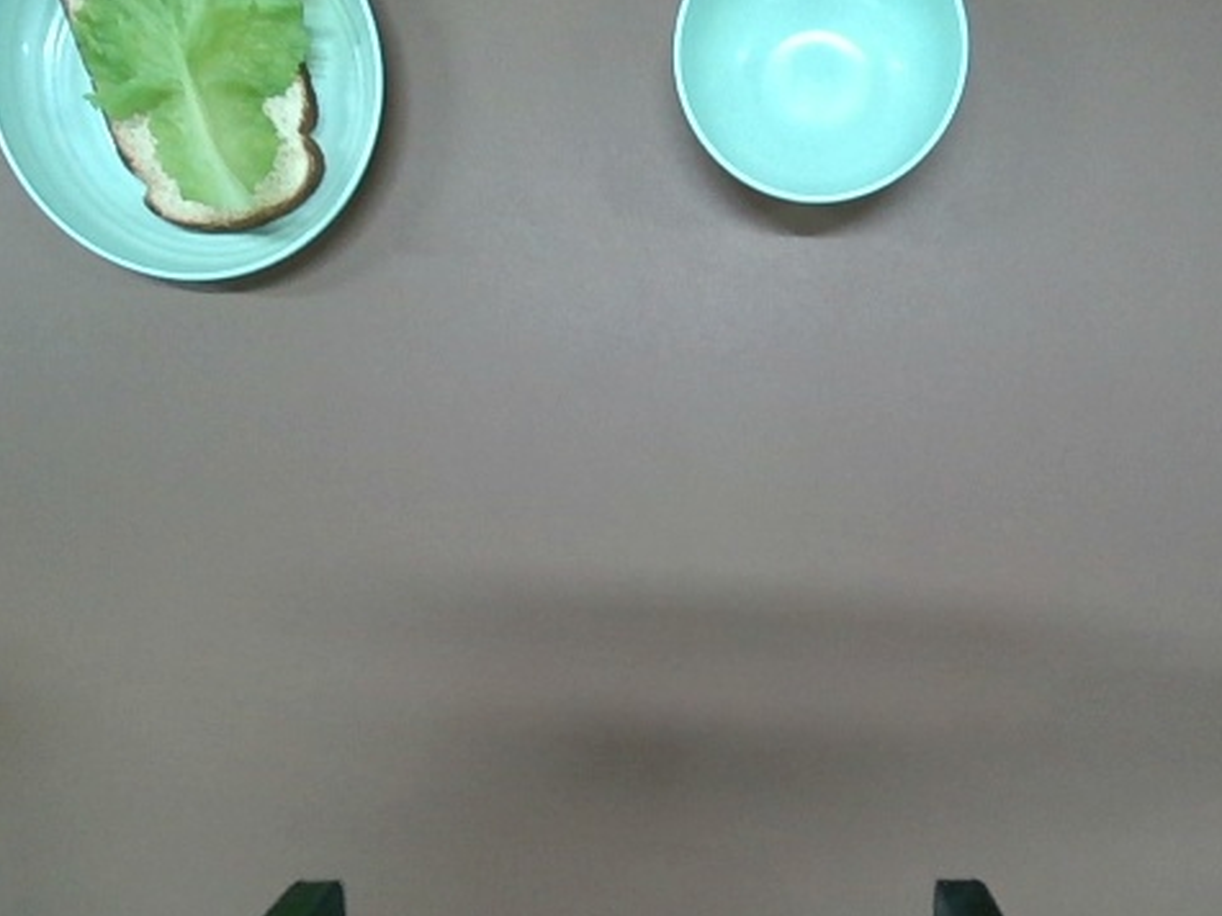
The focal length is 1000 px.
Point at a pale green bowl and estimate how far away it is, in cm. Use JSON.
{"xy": [819, 32], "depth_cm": 49.3}
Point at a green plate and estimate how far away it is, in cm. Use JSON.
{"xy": [55, 135], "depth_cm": 50.8}
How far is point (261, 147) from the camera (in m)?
0.490
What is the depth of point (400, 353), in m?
0.534
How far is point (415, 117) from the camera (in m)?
0.515
